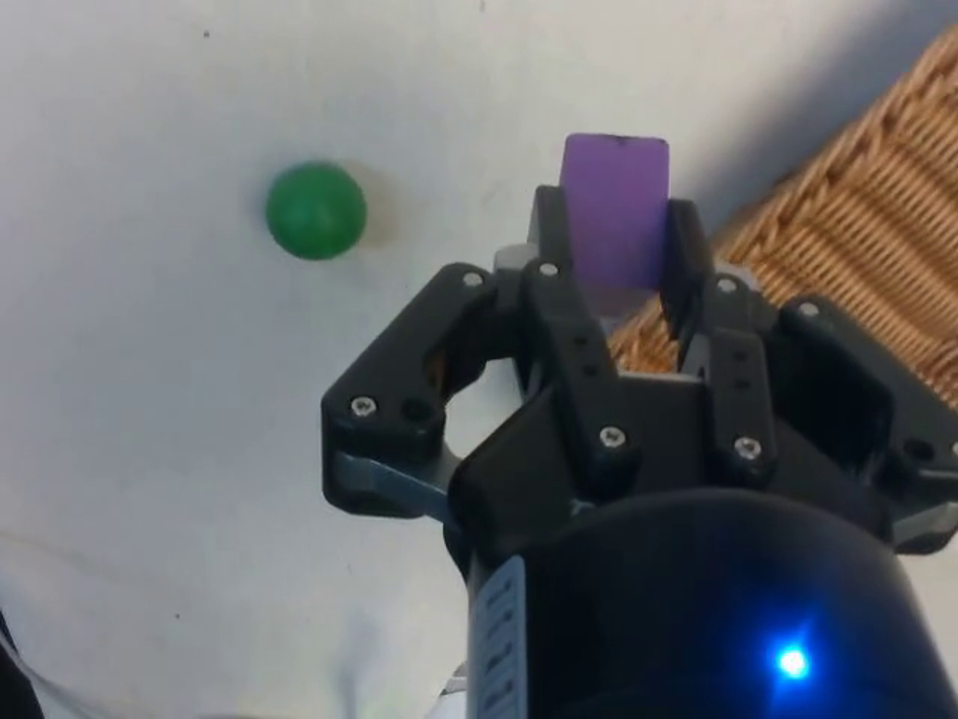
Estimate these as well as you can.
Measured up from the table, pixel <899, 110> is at 5.3 cm.
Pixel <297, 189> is 3.0 cm above the table.
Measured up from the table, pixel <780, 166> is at 0.0 cm.
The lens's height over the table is 38.4 cm.
